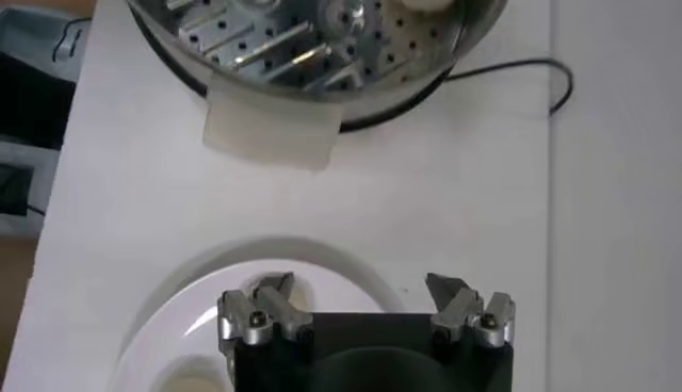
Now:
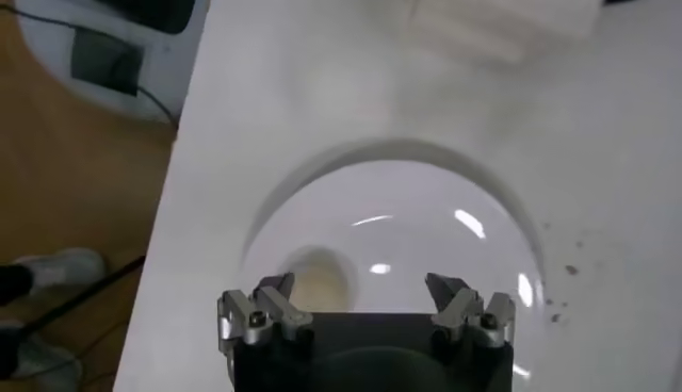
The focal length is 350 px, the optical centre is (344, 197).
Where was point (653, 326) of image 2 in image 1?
[517, 362]
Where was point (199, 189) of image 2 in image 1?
[60, 320]
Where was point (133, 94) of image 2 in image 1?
[22, 214]
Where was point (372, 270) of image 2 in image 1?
hidden
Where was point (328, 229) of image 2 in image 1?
[198, 336]
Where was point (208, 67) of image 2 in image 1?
[64, 200]
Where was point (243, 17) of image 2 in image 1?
[97, 151]
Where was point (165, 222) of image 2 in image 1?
[20, 364]
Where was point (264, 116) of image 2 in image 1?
[125, 237]
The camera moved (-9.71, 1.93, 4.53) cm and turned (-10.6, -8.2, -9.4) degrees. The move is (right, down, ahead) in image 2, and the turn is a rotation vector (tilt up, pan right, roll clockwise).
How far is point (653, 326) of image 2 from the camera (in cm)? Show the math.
Same point in image 1: (517, 362)
Lens distortion: small
With the camera's turn undone = (517, 362) rotated by (10.6, 8.2, 9.4) degrees = (543, 327)
Parallax in x = 543 − 653 = -110 px
Pixels from centre = 543 − 344 = 199 px
Depth = (focal length × move right − pixels from centre × move ahead) / parallax = (350 × (-9.71) − 199 × 4.53) / (-110) = (-3398.5 − 901.47) / (-110) = -4299.97 / (-110) = 39.1 cm
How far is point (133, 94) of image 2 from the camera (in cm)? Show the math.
Same point in image 1: (22, 214)
Lens distortion: small
With the camera's turn undone = (22, 214) rotated by (10.6, 8.2, 9.4) degrees = (105, 106)
Parallax in x = 105 − 133 = -28 px
Pixels from centre = 105 − 344 = -239 px
Depth = (focal length × move right − pixels from centre × move ahead) / parallax = (350 × (-9.71) − (-239) × 4.53) / (-28) = (-3398.5 − (-1082.67)) / (-28) = -2315.83 / (-28) = 82.7 cm
